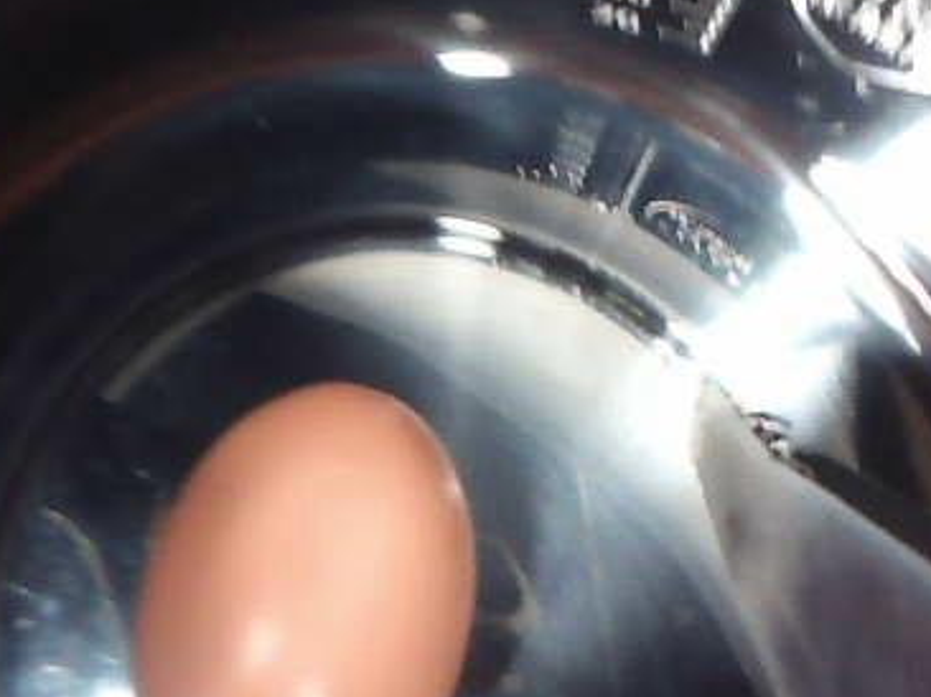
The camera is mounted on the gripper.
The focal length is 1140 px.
In the robot's wrist image, does the tool tip move up or down to aim at the steamer at 576,113? Tell me briefly.
Answer:
Up, in the image.
Side of the steamer at 576,113 with respect to the end effector: left or right? Tell me briefly.
Answer:
Right, I think.
How much does the wrist need to advance for the fingertips to be even with the steamer at 576,113? Tell me briefly.
Answer:
4.7 centimeters or so.
